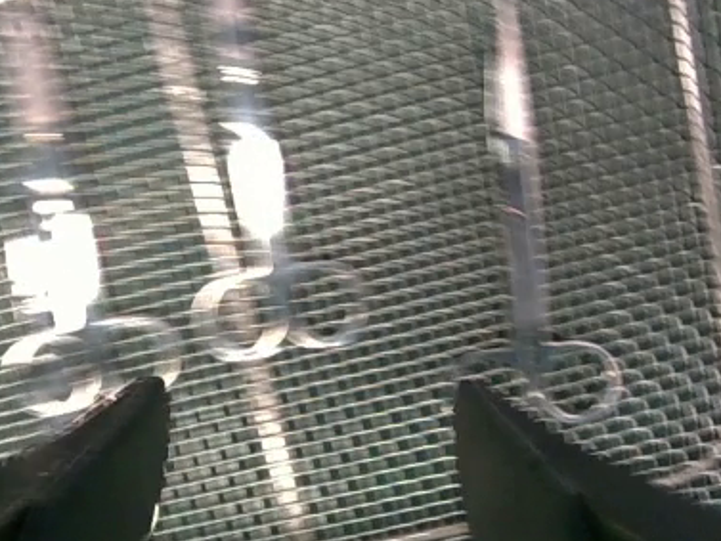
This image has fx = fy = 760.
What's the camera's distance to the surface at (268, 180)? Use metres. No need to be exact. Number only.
0.23
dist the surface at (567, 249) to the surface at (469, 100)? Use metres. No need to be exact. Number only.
0.06
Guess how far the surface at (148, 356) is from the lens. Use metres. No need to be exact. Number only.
0.24
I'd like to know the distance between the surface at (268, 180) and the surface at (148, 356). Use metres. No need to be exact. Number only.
0.07
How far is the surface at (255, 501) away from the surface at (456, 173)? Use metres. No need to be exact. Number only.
0.13
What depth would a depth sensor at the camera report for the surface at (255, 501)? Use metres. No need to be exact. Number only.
0.25
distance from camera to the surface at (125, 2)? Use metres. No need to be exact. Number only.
0.22
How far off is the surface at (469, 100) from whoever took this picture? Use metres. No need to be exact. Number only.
0.23
